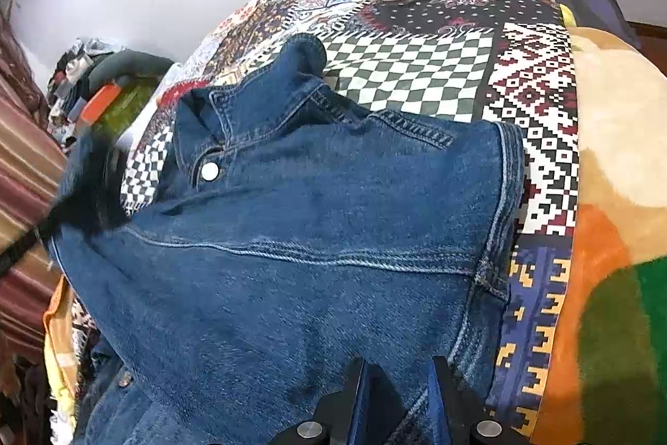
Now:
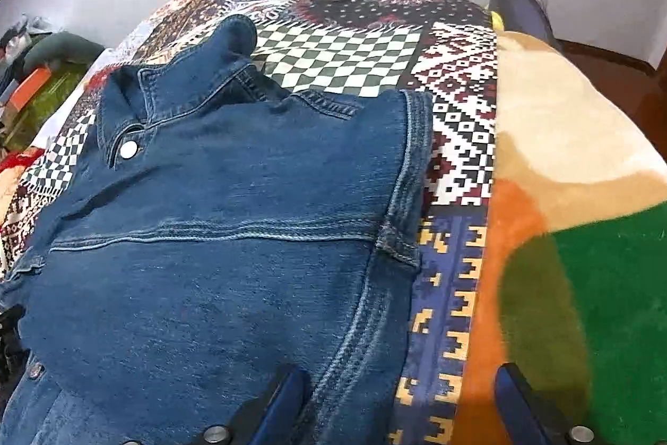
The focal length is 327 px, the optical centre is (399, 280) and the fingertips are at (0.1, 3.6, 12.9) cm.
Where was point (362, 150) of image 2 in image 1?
[458, 183]
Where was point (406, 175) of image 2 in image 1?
[503, 211]
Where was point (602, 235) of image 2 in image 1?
out of view
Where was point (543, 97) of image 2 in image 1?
[623, 106]
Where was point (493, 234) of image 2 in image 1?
[577, 267]
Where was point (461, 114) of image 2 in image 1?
[543, 130]
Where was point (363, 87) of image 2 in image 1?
[441, 101]
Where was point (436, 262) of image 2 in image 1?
[522, 296]
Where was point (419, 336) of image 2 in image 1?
[502, 369]
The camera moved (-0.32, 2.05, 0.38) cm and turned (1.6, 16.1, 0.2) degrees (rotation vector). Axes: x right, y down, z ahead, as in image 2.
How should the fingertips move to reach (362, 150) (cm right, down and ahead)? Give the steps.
Match in image 1: (458, 183)
Lens distortion: too large to triangulate
Depth by eye ≈ 16.0 cm
Right of the camera ≈ -1.9 cm
Down from the camera ≈ -6.8 cm
From the fingertips = (right, down, depth) - fingertips = (-1.9, -6.8, 16.0) - (0.1, 3.6, 12.9) = (-2.0, -10.4, 3.1) cm
Between the fingers? no
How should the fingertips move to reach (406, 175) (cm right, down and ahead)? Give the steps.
Match in image 1: (503, 211)
Lens distortion: small
Corrected for the turn = (503, 211) rotated by (-1.6, -16.1, -0.2) degrees = (407, 223)
Parallax in y = 223 - 175 = 48 px
Pixels from centre = 223 - 280 = -57 px
Depth = (focal length * move down - pixels from centre * move ahead) / parallax = (327 * 2.05 - (-57) * 0.38) / 48 = (670.35 - (-21.66)) / 48 = 692.01 / 48 = 14.4 cm
Right of the camera ≈ 0.3 cm
Down from the camera ≈ -4.8 cm
From the fingertips = (right, down, depth) - fingertips = (0.3, -4.8, 14.4) - (0.1, 3.6, 12.9) = (0.2, -8.4, 1.5) cm
Between the fingers? no
